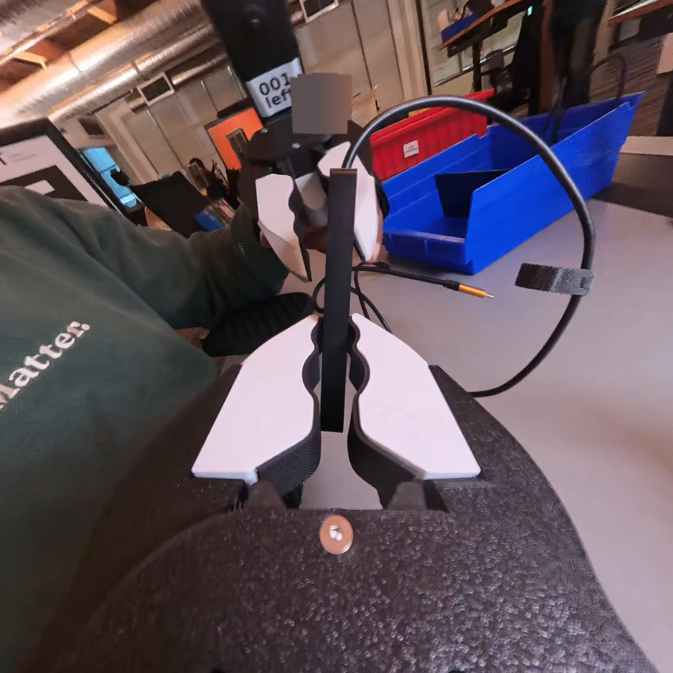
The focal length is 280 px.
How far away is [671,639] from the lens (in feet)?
0.37

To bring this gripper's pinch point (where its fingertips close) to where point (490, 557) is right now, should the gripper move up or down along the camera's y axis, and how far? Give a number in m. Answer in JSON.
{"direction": "down", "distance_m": 0.045}

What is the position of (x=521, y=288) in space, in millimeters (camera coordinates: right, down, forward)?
(198, -51, 302)

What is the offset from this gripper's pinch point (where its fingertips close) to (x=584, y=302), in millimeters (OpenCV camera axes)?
(228, -23, 114)

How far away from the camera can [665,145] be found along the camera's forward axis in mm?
432

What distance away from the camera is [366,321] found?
0.12 meters

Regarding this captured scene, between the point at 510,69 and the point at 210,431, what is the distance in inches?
172.03

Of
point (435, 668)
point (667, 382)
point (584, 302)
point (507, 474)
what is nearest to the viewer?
point (435, 668)

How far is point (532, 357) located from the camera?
0.23 meters

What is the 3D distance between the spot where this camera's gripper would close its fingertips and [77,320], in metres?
0.25

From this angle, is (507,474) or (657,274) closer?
(507,474)

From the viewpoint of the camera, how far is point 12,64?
3593 millimetres

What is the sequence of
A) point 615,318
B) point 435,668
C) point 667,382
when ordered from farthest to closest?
point 615,318, point 667,382, point 435,668

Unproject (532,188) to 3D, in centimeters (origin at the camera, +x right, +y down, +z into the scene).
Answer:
(22.3, -16.8, 32.0)

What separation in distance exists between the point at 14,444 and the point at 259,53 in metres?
0.29

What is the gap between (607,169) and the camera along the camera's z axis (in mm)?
374

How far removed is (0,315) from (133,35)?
6.06 m

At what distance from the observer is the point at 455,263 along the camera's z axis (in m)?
0.35

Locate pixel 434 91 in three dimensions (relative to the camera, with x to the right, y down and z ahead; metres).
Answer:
(1.609, -4.026, 4.636)

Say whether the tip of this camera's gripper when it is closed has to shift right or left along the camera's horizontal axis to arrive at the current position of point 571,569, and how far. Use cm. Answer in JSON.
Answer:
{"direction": "right", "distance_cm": 4.1}

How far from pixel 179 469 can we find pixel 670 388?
275 millimetres

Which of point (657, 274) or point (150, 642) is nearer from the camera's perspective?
point (150, 642)

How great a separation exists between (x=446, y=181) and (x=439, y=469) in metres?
0.52

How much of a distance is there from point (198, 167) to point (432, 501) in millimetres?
4601

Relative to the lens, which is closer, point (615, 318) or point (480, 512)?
point (480, 512)

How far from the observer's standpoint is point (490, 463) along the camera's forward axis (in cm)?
6.5

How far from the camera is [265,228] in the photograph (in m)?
0.18
